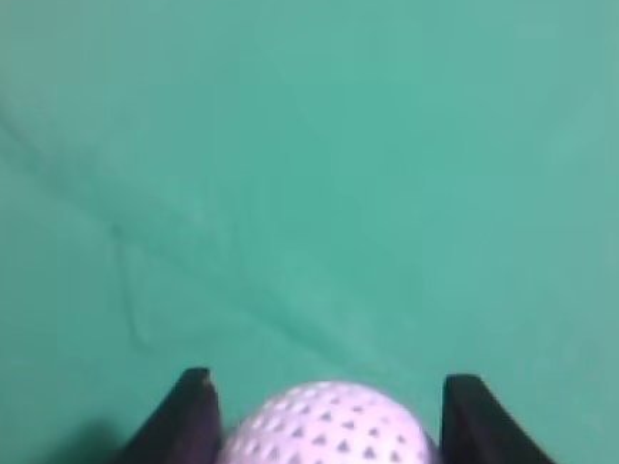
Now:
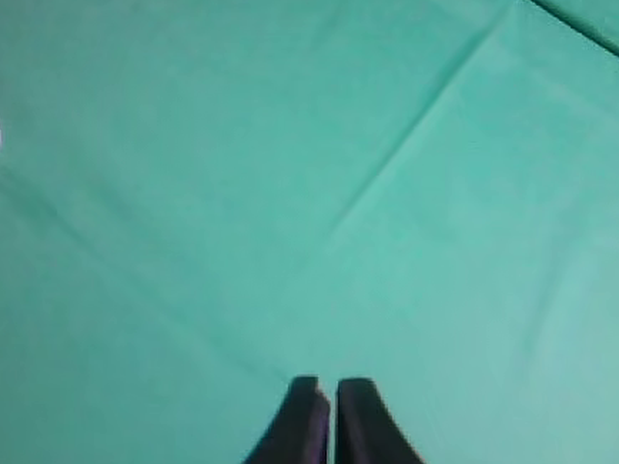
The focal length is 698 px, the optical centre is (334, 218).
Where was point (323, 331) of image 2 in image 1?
[128, 146]
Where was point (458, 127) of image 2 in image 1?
out of view
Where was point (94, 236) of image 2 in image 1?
out of view
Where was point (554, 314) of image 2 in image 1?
out of view
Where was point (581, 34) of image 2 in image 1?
out of view
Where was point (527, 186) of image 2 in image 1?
out of view
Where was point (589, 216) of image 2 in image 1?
out of view
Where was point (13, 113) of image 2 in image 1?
out of view
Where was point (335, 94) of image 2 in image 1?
out of view
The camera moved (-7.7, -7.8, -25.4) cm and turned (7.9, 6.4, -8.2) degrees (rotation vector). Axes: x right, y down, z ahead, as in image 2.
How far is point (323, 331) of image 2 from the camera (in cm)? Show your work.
Same point in image 1: (128, 146)
Lens distortion: small
Without the rotation = (128, 146) rotated by (-7.9, -6.4, 8.2) degrees = (48, 206)
Shift in x = 48 - 323 = -275 px
Pixels from centre = 48 - 334 = -286 px
Depth = (focal length × move right - pixels from centre × move ahead) / shift = (698 × (-7.7) - (-286) × (-25.4)) / (-275) = (-5374.6 - 7264.4) / (-275) = -12639 / (-275) = 46.0 cm
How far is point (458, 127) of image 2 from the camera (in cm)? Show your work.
Same point in image 1: out of view, so can't triangulate
Depth ≈ 52.3 cm
